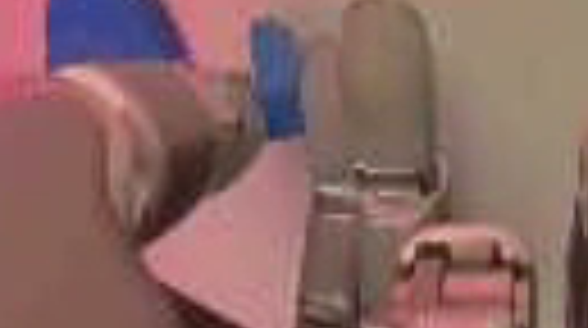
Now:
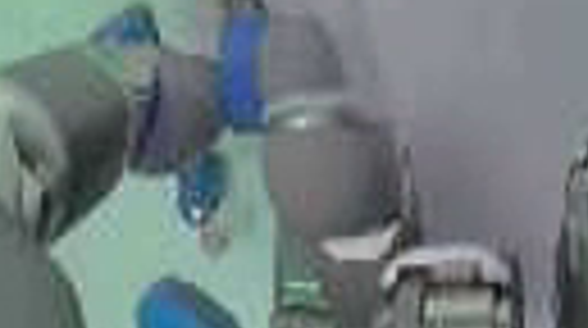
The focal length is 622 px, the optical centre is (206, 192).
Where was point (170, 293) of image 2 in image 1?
out of view
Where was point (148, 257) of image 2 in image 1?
out of view
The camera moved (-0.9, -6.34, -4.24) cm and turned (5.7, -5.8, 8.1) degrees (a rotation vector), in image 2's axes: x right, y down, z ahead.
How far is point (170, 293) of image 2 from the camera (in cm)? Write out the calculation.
Same point in image 1: out of view, so can't triangulate
Estimated depth: about 23.6 cm
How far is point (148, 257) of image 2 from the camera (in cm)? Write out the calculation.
Same point in image 1: out of view, so can't triangulate
Estimated depth: about 24.7 cm
